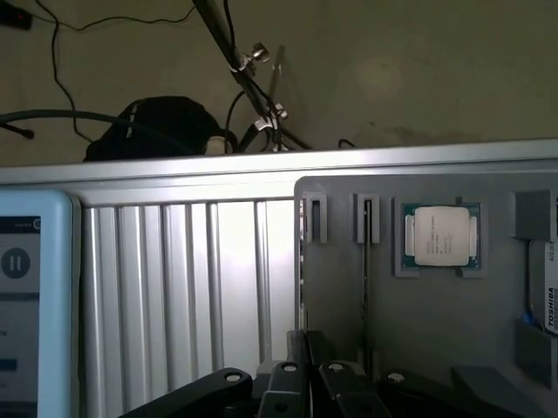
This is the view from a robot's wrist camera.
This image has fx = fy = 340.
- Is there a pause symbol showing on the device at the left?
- Yes, a pause symbol is showing on its screen.
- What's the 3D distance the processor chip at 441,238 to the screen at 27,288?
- 312 mm
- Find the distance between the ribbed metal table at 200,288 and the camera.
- 280 mm
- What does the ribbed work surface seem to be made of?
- Shiny metal, likely aluminium
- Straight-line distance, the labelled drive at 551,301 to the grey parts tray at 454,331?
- 65 mm
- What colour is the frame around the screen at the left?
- Light blue
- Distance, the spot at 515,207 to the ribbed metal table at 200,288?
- 248 mm
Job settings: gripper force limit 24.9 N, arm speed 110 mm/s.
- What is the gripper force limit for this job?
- The gripper force limit is 24.9 N.
